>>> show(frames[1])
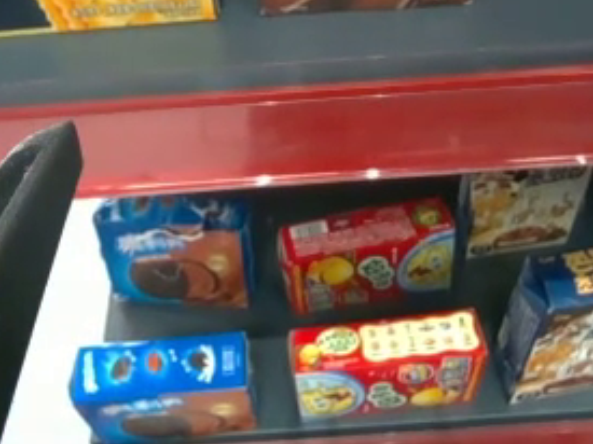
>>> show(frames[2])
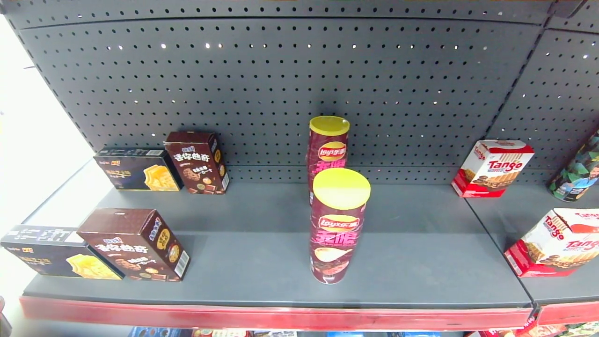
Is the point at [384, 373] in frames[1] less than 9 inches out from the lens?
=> no
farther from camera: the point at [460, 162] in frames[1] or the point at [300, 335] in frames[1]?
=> the point at [300, 335] in frames[1]
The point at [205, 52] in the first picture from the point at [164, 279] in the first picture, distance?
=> 14.7 inches
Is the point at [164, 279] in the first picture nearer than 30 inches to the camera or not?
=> yes
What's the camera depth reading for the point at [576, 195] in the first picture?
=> 23.8 inches
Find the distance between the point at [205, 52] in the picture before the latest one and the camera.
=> 10.4 inches
